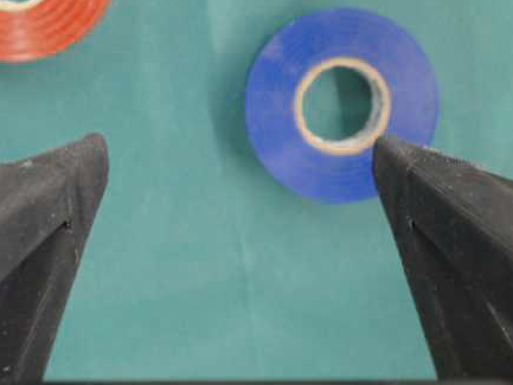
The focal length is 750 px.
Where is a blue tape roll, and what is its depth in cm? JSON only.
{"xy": [328, 171], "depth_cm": 28.5}
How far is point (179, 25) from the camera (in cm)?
29.7
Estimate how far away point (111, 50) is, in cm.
29.7
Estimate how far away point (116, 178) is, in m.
0.303
